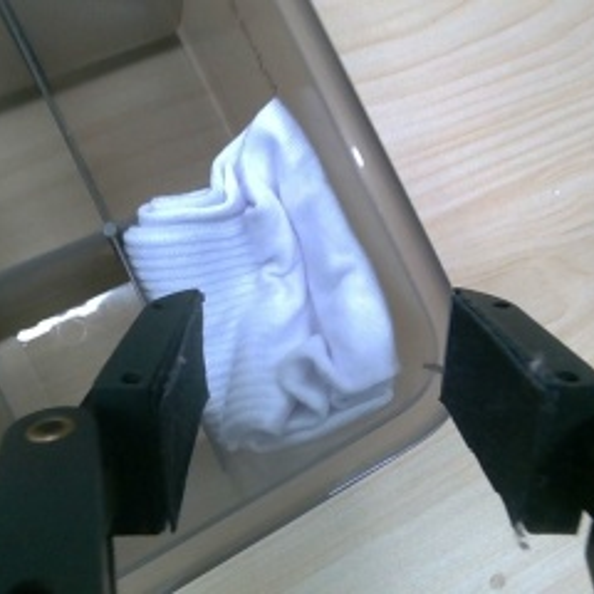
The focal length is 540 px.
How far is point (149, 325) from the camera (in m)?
0.088
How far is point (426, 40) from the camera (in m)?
0.228
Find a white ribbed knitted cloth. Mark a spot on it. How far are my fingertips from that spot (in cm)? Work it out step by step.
Where the fingertips would meet: pixel (320, 333), depth ≈ 11.4 cm
White ribbed knitted cloth: pixel (246, 241), depth ≈ 15.1 cm
Ahead = object depth − fingertip depth = 15.1 − 11.4 = 3.7 cm
Right of the fingertips ≈ -1.8 cm
Down from the fingertips ≈ -2.3 cm
Distance = √(ahead² + right² + down²) = √(3.7² + (-1.8)² + (-2.3)²) = 4.7 cm
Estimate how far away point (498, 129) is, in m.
0.230
